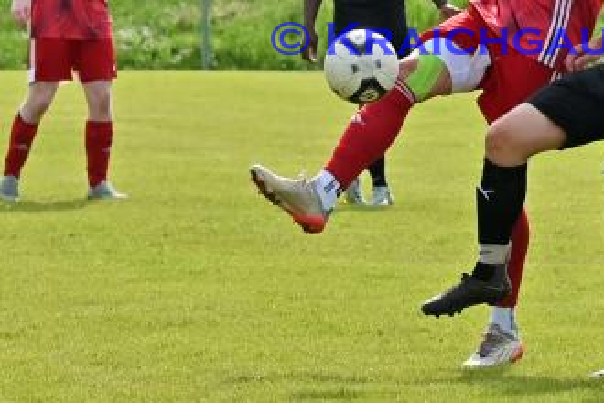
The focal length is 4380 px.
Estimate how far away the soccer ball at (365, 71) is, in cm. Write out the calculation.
Edge pixels: (360, 28), (360, 105)
Real size ≈ 27.1 cm
Size in pixels = 105 - 28 = 77 px
Distance = focal length * real size / size in pixels = 4380 * 27.1 / 77 = 1541.5 cm
